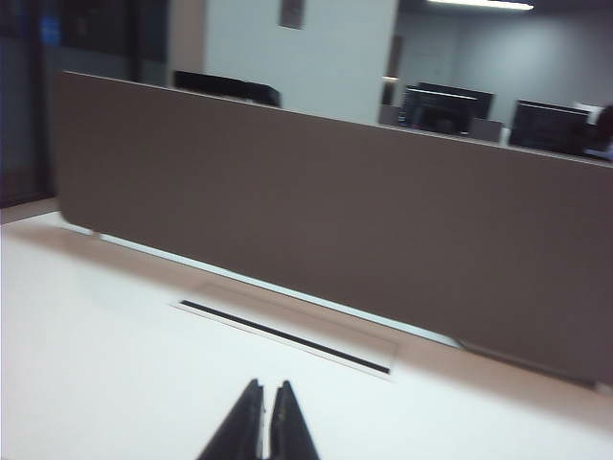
- What is the range offset of the surface at <248, 224> behind the surface at <506, 169> in centimeters?
- 17.6 cm
- How far from the camera would you say the surface at <75, 230> is in centimeters?
- 100.1 cm
- Is the surface at <98, 195> less than 40 cm from the camera? Write 1 for yes and 0 for no.
- 0
- Guess how far the surface at <501, 164> is from the lens. (Unit: centimeters)
- 65.0 cm
